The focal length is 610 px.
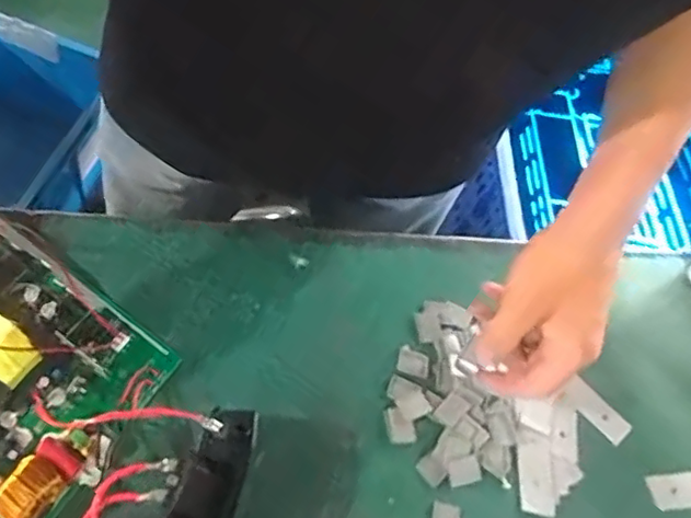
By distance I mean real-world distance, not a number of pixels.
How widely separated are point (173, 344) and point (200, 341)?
0.87 inches

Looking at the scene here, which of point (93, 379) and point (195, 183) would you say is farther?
point (195, 183)

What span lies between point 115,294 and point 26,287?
7.2 cm

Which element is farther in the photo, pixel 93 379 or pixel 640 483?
pixel 640 483

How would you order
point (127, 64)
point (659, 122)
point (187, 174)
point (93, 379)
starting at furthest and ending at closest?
point (187, 174)
point (127, 64)
point (93, 379)
point (659, 122)

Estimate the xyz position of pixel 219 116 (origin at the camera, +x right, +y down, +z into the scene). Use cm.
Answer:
(-11.8, -13.2, 54.1)

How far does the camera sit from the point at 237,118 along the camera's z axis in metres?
0.55

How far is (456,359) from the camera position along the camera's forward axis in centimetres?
52.3

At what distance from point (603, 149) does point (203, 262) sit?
312mm

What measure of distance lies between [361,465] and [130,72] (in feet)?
1.21

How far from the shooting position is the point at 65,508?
0.41m

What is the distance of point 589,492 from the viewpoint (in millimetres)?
514

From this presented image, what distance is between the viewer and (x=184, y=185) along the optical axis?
0.56m

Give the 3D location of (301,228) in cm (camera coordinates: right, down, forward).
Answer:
(-4.4, -2.9, 55.9)

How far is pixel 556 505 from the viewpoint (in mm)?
497

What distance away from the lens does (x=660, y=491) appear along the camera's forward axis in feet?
1.72

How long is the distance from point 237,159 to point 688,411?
1.385ft

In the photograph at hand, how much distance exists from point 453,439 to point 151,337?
0.24m

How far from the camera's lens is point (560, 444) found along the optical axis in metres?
0.52

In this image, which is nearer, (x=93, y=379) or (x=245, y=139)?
(x=93, y=379)

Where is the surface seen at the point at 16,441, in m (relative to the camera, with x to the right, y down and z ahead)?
(-0.232, 0.129, 0.409)

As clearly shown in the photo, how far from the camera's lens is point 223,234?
545mm

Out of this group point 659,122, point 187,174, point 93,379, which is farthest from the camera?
point 187,174
